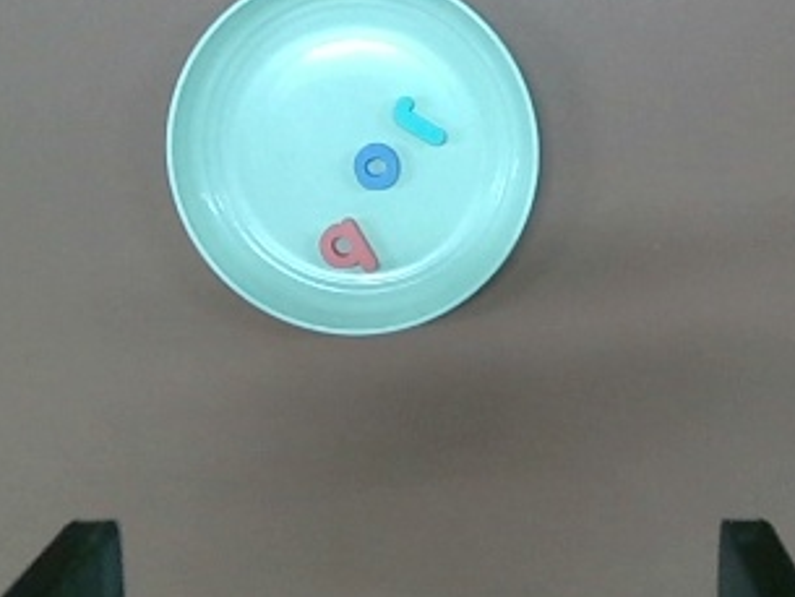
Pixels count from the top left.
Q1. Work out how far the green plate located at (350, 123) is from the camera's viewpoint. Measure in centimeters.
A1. That's 55.5 centimeters.

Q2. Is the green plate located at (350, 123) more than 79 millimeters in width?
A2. yes

